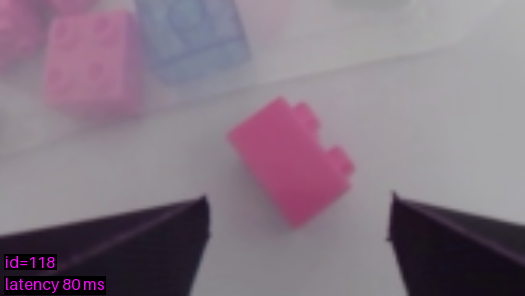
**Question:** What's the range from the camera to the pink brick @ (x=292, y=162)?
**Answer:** 11.2 centimeters

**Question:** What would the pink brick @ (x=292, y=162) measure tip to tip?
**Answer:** 3.0 centimeters

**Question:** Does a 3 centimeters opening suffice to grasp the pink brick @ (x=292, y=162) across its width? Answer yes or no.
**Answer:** Yes

